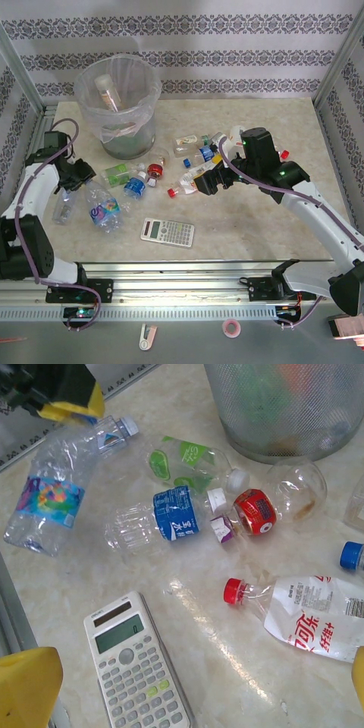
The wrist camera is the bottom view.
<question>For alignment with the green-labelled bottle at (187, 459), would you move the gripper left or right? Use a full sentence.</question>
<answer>To reach the green-labelled bottle at (187, 459), the hand has to go left.</answer>
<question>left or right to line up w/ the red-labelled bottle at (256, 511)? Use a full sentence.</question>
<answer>Relative to my fingers, the red-labelled bottle at (256, 511) is on my right.</answer>
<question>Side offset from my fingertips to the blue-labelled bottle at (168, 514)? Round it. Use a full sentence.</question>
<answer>The arm's lateral step to align the jaws with the blue-labelled bottle at (168, 514) is 4 cm left.</answer>
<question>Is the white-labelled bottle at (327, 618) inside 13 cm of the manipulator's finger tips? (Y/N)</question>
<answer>N</answer>
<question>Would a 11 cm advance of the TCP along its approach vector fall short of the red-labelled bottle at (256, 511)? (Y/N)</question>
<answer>Y</answer>
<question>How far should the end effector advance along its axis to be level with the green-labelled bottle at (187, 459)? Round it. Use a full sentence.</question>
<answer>Along the tool axis, the green-labelled bottle at (187, 459) sits beyond the tool tip by 34 cm.</answer>
